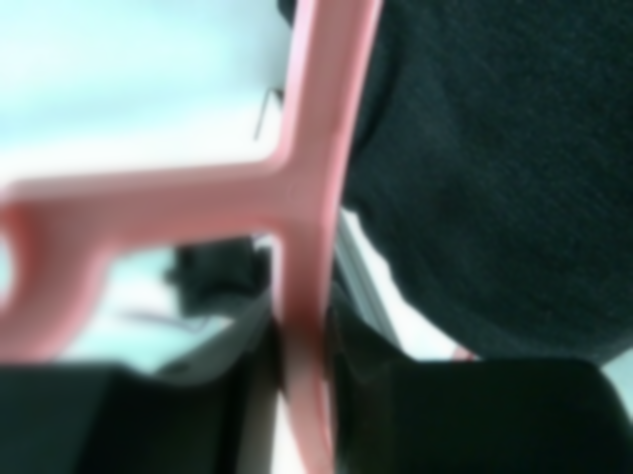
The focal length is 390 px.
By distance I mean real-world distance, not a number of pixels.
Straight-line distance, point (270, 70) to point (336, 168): 50 centimetres.
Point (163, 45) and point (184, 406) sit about 53 centimetres from each other.
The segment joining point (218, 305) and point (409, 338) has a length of 17 centimetres.
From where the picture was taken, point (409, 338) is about 28 centimetres away.
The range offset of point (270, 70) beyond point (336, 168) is 44 centimetres.
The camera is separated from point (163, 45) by 47 centimetres.
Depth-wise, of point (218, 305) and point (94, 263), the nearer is point (94, 263).
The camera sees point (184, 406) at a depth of 5 centimetres.
